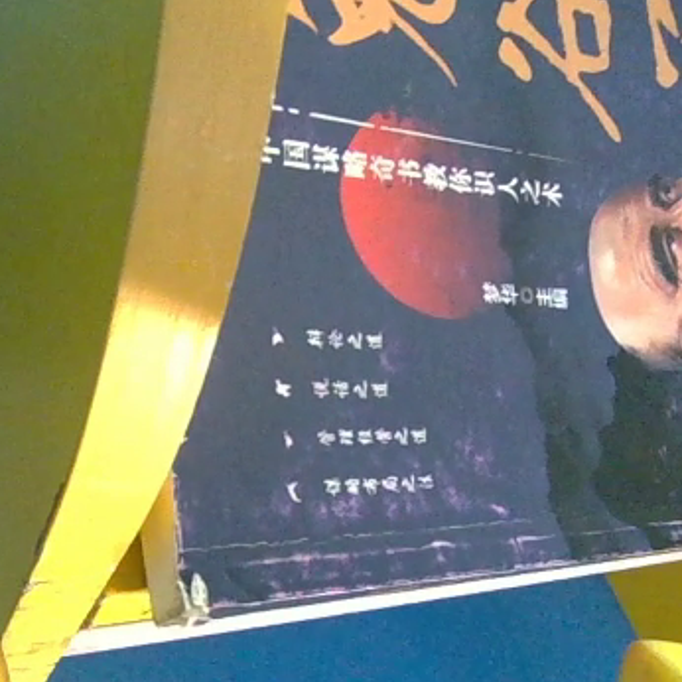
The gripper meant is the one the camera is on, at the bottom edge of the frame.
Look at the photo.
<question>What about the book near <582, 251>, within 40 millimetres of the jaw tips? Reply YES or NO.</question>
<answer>NO.</answer>
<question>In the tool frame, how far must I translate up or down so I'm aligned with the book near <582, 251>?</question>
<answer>Up: 29 millimetres.</answer>
